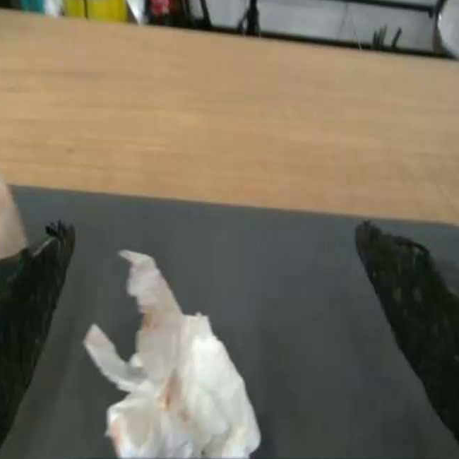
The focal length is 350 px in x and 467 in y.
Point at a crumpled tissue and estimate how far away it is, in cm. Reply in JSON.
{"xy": [176, 385], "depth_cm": 13.3}
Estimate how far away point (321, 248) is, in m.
0.223
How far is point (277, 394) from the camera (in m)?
0.163
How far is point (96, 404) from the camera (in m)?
0.151
